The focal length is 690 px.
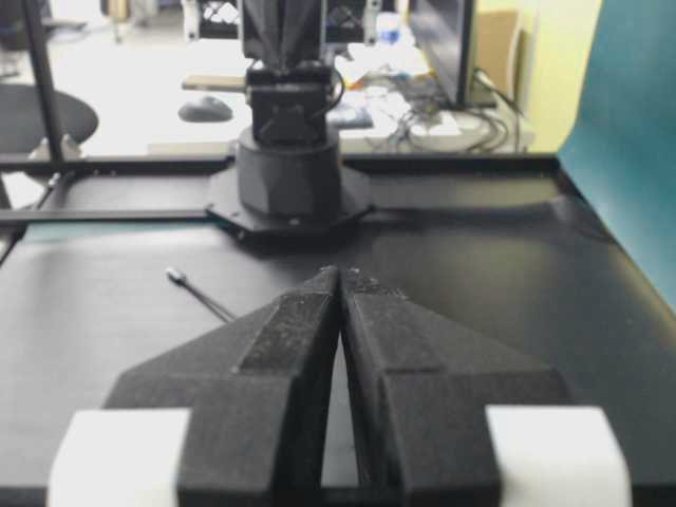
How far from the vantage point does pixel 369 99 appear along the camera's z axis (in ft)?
3.915

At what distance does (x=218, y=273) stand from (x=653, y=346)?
1.369ft

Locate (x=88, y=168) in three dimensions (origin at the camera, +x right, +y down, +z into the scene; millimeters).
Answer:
(-311, -120, 870)

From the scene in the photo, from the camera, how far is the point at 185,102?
109.1 cm

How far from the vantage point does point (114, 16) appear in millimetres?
3670

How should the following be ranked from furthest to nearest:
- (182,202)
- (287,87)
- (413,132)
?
(413,132), (182,202), (287,87)

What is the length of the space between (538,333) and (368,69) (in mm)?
855

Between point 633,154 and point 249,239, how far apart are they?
1.400 ft

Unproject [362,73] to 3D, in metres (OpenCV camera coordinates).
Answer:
(0.056, -0.367, 1.328)

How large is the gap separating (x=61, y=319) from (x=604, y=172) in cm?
62.2

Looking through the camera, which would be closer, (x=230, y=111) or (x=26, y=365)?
(x=26, y=365)

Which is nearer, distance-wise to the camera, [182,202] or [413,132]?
[182,202]

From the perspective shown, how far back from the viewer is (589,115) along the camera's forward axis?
85.2cm

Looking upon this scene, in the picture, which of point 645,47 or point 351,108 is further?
point 351,108

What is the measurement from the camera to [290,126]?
658mm

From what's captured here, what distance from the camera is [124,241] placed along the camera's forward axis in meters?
0.729

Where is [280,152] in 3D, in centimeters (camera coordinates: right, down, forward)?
(-5.2, -10.8, 67.4)

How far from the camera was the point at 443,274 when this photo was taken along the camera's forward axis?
712 mm

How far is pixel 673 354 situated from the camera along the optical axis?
2.030 feet

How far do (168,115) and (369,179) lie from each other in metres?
0.416

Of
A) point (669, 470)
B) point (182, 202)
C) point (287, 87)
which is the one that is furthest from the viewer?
point (182, 202)

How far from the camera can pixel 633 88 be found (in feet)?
2.416

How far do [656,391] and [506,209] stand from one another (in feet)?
1.090
